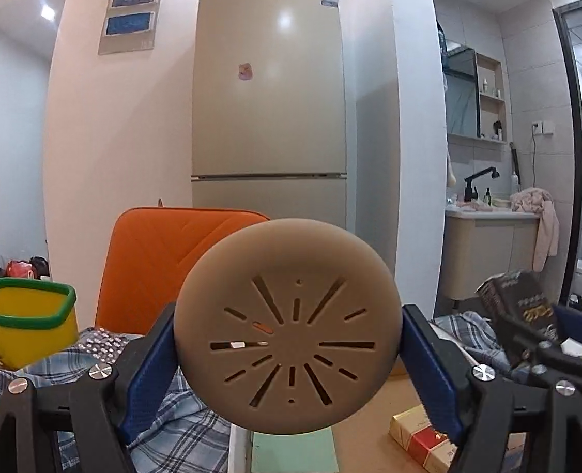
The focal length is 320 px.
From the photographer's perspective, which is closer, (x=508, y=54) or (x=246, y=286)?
(x=246, y=286)

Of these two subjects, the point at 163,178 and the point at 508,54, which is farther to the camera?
the point at 508,54

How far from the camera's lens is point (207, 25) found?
884 mm

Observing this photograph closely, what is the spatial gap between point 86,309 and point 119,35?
1.50 m

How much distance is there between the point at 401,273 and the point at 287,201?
1.919 feet

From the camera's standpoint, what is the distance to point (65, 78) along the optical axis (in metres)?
1.22

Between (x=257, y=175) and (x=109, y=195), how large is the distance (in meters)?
0.88

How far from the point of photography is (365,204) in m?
1.53

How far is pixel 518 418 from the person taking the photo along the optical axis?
56 mm

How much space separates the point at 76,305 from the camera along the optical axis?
4.762 ft

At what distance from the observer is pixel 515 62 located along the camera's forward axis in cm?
157.7

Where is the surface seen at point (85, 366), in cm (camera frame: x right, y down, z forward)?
(-22.8, 14.8, 27.8)

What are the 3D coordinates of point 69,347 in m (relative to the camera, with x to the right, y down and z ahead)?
(-0.259, 0.134, 0.290)

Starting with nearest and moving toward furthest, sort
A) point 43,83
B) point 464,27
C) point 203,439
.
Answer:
1. point 203,439
2. point 464,27
3. point 43,83

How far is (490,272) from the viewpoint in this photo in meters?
1.36

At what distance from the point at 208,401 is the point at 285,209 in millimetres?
958

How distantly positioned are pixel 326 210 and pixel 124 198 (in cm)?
100.2

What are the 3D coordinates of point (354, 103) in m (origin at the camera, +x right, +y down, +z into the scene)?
(0.338, -0.696, 1.547)

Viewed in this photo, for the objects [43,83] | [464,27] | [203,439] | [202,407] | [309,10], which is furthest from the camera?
[43,83]

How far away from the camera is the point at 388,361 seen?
0.338 ft

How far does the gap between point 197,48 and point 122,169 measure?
76.4cm

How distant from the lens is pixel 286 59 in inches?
37.69

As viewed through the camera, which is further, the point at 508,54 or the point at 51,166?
the point at 508,54
